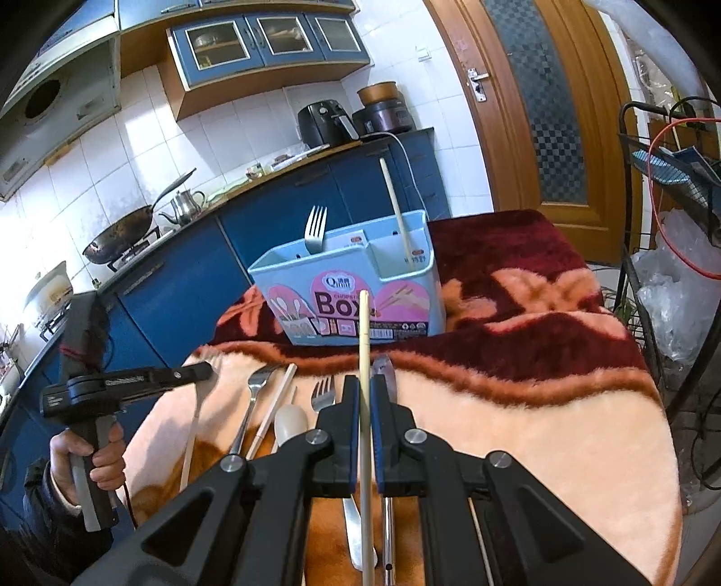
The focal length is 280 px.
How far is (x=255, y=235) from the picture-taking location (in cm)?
80.9

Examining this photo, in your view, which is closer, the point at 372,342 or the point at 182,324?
the point at 372,342

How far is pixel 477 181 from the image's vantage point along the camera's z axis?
131.9cm

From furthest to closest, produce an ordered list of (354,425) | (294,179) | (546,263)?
(294,179)
(546,263)
(354,425)

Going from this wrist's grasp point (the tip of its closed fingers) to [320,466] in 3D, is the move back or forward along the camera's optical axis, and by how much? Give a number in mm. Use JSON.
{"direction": "back", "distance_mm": 60}

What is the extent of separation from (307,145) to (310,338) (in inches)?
48.56

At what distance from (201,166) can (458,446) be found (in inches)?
55.61

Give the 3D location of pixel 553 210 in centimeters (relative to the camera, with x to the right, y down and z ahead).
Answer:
(94.4, -50.5, 104.8)

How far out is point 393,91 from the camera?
1115 mm

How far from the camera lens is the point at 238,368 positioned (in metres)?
0.324

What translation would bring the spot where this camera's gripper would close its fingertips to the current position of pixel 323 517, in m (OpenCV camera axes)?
(-0.026, 0.100, 0.017)

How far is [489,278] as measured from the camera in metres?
0.300

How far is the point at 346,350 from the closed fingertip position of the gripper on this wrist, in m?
0.157

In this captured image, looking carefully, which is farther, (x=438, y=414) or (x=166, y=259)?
(x=166, y=259)

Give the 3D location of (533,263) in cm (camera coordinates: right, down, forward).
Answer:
(21.2, -6.2, 28.9)

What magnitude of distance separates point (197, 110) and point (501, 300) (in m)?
1.456

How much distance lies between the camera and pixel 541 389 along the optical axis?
167 millimetres

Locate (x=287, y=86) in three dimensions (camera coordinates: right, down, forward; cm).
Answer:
(-42.1, -129.4, 114.5)

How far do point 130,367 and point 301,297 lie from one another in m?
0.719

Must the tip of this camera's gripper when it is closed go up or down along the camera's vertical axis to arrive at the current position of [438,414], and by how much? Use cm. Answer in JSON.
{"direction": "down", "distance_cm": 3.8}

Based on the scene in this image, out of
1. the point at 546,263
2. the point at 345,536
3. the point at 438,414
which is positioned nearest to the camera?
the point at 345,536

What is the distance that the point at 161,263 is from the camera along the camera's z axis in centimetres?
61.9

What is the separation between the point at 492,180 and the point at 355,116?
0.808 m

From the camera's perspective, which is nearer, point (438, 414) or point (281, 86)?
point (438, 414)

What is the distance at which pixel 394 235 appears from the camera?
0.272 meters

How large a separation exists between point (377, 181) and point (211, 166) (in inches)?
31.30

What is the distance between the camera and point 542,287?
9.98 inches
